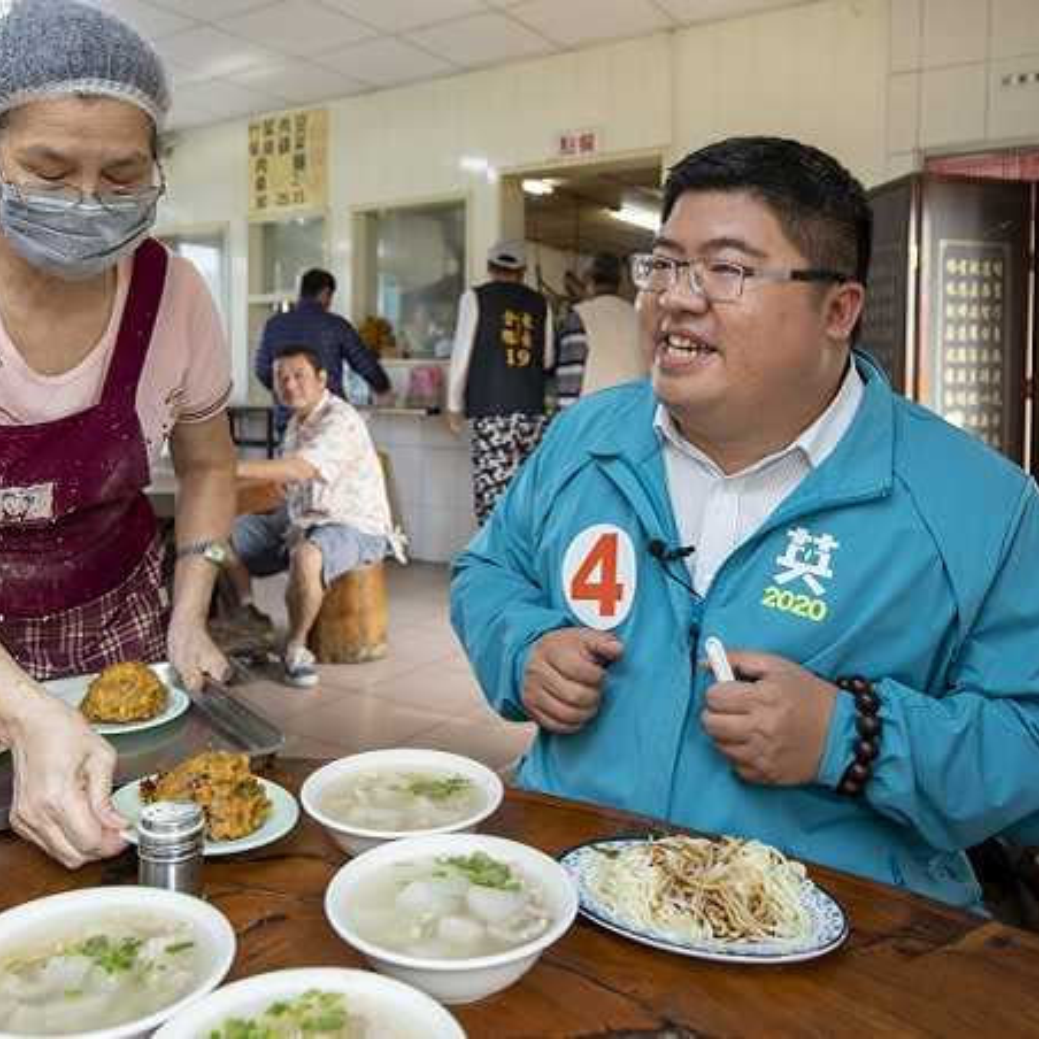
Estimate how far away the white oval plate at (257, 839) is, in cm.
132.8
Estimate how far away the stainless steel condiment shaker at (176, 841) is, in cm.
109.5
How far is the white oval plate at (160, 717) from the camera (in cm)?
182.5
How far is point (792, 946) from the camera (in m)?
1.01
